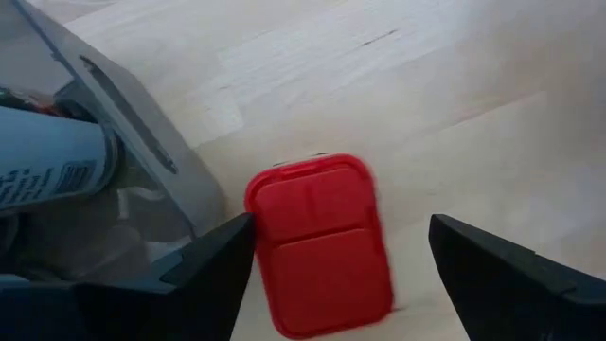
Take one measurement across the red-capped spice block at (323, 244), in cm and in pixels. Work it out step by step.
Actual size: about 4.5 cm
Edge pixels: (258, 259), (380, 233)
Size in the image = sqrt((380 - 258)^2 + (259 - 233)^2) = 125 px
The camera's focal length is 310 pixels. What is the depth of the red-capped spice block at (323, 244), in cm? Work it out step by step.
Distance = focal length * actual size / size in the image = 310 * 4.5 / 125 = 11.2 cm
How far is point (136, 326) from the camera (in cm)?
4.6
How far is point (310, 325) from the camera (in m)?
0.111
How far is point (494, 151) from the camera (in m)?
0.201
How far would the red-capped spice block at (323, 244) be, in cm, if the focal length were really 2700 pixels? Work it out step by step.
Distance = focal length * actual size / size in the image = 2700 * 4.5 / 125 = 97.2 cm
